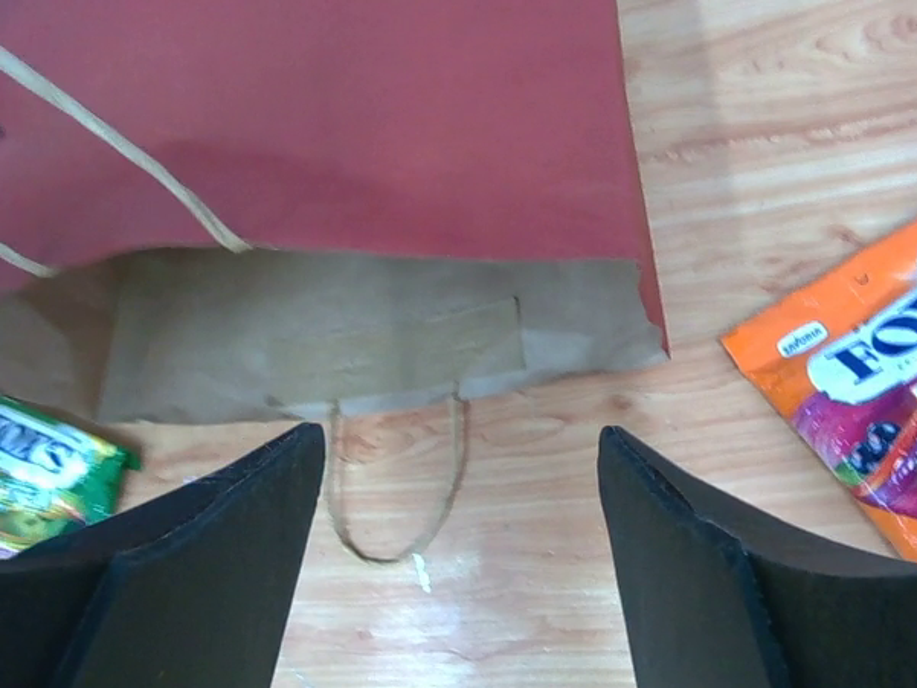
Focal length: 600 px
<question>Tell me which is farther from the gripper's fingertips, the orange packet @ [862, 357] or the yellow-green packet @ [63, 473].</question>
<answer>the yellow-green packet</answer>
<question>depth check: moving the yellow-green packet @ [63, 473] to the tall dark red paper bag @ [438, 144], does it go closer to the camera or farther from it?</question>
<answer>closer</answer>
<question>On the screen, to get to the yellow-green packet @ [63, 473], which vertical direction does the tall dark red paper bag @ [438, 144] need to take?</question>
<answer>down</answer>
<question>Which way, left or right, should the tall dark red paper bag @ [438, 144] be dragged across the image to reach the orange packet @ [862, 357]?</question>
<answer>right</answer>
